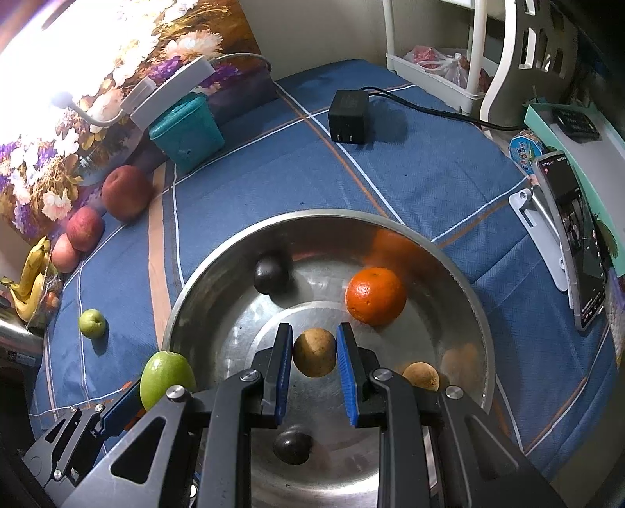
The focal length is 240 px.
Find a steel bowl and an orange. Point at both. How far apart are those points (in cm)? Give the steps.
Steel bowl: at (429, 299), depth ≈ 15.1 cm
Orange: at (376, 296), depth ≈ 13.5 cm
Difference in the image plane ≈ 4.5 cm
Depth difference = 15.1 − 13.5 = 1.6 cm
Straight-line distance = √(difference in the image plane² + depth difference²) = √(4.5² + 1.6²) = 4.8 cm
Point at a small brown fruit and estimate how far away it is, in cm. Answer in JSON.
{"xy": [315, 352], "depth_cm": 11.0}
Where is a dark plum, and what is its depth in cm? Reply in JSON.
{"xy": [292, 444], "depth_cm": 12.6}
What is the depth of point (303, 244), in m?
0.179
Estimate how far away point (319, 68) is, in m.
0.327
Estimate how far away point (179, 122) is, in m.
0.205
